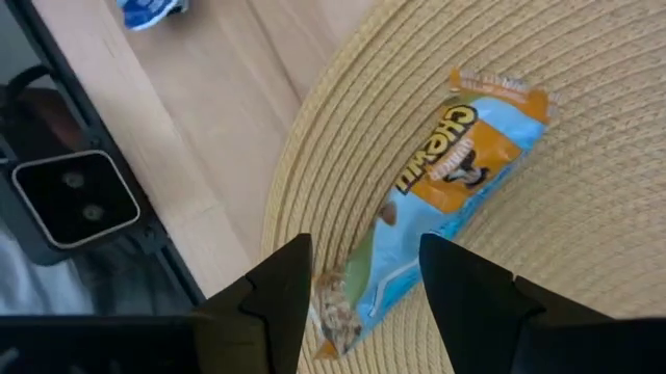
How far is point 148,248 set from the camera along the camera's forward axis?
0.199 meters

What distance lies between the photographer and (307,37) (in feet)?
0.455

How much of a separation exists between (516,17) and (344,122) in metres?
0.072

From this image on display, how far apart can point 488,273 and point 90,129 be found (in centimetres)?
21.3

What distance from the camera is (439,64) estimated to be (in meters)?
0.125

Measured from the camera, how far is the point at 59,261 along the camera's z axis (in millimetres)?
159

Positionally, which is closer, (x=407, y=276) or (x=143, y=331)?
(x=143, y=331)

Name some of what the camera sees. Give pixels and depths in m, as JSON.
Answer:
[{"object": "granola bar", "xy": [437, 197], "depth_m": 0.116}]

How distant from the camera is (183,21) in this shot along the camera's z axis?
0.157m

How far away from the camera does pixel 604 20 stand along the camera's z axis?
0.349 feet

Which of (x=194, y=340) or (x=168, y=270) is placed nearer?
(x=194, y=340)

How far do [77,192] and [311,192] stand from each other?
11.8 cm

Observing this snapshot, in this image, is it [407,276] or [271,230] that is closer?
[407,276]

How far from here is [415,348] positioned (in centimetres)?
16.3

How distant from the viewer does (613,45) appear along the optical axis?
107mm

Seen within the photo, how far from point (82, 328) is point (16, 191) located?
6.55 inches

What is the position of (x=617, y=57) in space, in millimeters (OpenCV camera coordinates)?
(92, -43, 109)

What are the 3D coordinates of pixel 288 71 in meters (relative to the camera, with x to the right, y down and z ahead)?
(-0.019, -0.051, 0.145)
